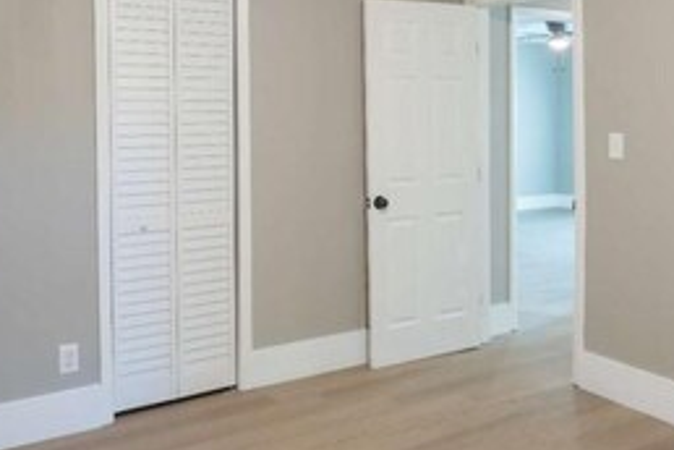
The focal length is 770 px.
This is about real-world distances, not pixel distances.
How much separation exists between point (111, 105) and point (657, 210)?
261 cm

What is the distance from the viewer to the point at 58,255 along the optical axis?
140 inches

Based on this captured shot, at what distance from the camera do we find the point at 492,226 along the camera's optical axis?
4.92 m

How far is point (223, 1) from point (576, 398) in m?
2.66

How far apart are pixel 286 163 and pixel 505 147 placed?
157 centimetres

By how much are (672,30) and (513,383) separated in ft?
6.49

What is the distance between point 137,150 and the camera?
12.1ft

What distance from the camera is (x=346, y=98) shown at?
4.23 meters

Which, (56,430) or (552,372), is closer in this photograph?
(56,430)

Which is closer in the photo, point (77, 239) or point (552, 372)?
point (77, 239)

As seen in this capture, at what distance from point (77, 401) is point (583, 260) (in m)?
2.55

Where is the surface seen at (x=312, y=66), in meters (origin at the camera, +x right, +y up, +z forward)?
(-0.13, 0.86, 4.10)

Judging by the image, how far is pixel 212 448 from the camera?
3.47 m

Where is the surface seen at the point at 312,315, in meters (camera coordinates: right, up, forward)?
(-0.12, -0.47, 4.29)

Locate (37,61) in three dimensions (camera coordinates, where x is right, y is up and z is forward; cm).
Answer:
(-130, 73, 337)

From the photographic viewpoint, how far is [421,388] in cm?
411

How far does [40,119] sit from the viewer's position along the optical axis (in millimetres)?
3412

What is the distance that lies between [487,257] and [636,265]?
3.75 feet

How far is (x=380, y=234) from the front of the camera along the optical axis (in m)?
4.35

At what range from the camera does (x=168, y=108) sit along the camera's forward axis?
3736 millimetres

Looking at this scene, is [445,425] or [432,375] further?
[432,375]
